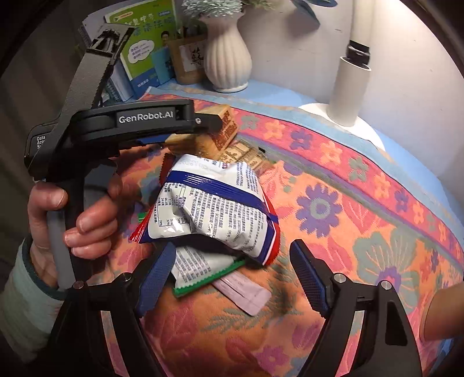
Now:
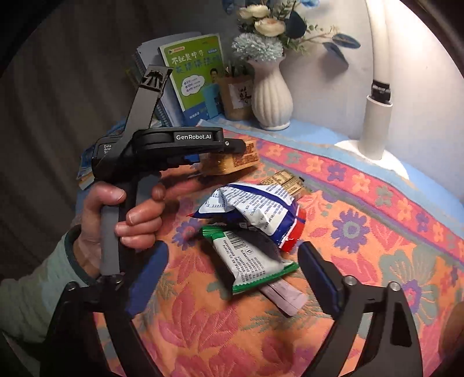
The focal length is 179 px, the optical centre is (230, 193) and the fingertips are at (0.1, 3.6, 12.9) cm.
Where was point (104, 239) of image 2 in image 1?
[54, 249]
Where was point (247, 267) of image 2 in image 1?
[189, 265]
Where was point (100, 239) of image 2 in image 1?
[50, 248]
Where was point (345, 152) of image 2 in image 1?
[311, 116]
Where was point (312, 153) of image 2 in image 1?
[271, 117]
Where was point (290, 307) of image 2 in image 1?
[250, 305]
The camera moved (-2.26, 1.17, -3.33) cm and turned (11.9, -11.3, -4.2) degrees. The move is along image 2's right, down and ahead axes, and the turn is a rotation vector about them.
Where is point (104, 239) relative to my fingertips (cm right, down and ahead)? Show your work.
Match in image 1: (54, 249)
Lens distortion: too large to triangulate
Depth: about 14.0 cm
Right of the camera: about -12.4 cm
Down from the camera: about 4.5 cm
From the fingertips = (right, down, depth) - fingertips = (-12.4, 4.5, 14.0) - (0.1, 3.6, 12.9) = (-12.5, 0.9, 1.1) cm
Between the fingers? no
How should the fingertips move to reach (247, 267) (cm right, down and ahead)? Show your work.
Match in image 1: (189, 265)
Lens distortion: small
Corrected for the turn = (189, 265) rotated by (-11.9, 11.3, 4.2) degrees = (216, 308)
Shift in y = 308 - 267 = 41 px
Pixels from centre = 308 - 193 = 115 px
Depth = (focal length * move down - pixels from centre * move ahead) / shift = (179 * 1.17 - 115 * (-3.33)) / 41 = (209.43 - (-382.95)) / 41 = 592.38 / 41 = 14.4 cm
Right of the camera: about 1.5 cm
Down from the camera: about 6.4 cm
From the fingertips = (right, down, depth) - fingertips = (1.5, 6.4, 14.4) - (0.1, 3.6, 12.9) = (1.4, 2.8, 1.5) cm
Between the fingers? no
